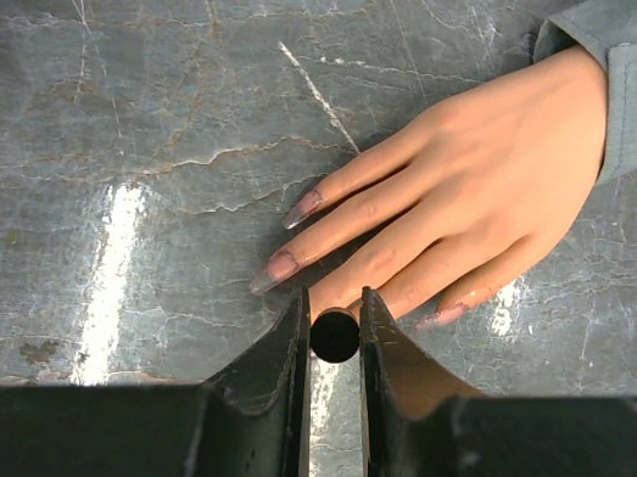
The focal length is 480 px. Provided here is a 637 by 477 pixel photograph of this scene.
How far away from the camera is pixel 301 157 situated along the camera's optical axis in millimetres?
210

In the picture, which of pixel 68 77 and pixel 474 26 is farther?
pixel 474 26

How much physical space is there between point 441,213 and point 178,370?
0.13 m

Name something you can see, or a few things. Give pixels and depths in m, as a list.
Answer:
- grey marbled tabletop (132, 95): 0.195 m
- small black round cap (335, 336): 0.154 m
- nails (274, 273): 0.201 m

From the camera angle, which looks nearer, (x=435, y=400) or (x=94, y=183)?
(x=435, y=400)

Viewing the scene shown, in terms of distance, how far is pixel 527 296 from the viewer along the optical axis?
0.24 m

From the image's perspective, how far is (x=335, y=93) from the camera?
211 millimetres

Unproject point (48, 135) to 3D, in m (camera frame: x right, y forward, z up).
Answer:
(-0.105, 0.190, 0.040)

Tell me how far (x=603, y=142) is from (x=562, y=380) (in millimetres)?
127

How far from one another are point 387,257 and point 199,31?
12.1cm

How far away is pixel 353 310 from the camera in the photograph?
201mm

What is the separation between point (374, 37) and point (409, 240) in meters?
0.09

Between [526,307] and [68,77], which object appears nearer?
[68,77]

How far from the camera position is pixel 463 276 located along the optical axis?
0.21 metres

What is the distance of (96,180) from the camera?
0.20 m

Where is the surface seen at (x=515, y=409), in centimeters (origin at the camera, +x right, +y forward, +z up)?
(1.4, 3.3, -1.2)

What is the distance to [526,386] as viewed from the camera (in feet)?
0.80

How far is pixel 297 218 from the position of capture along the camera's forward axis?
0.21m
